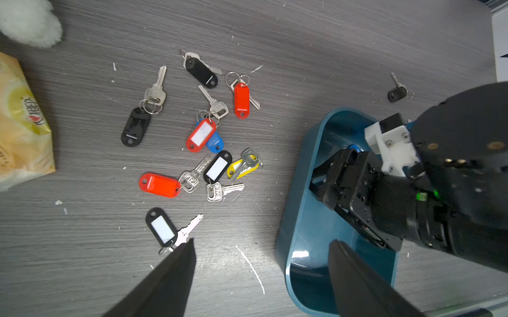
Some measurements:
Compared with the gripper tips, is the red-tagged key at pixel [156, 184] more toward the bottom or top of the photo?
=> top
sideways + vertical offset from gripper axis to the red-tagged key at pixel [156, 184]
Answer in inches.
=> 5.0 left, then 1.7 down
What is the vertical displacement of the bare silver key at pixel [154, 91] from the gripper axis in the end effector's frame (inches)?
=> 2.0 up
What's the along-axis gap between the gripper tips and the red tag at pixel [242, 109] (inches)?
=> 7.8
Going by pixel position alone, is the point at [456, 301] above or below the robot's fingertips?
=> below
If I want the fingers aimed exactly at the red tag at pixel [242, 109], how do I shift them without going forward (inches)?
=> 0.9 left, then 1.0 up
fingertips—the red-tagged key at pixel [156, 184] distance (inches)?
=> 7.1
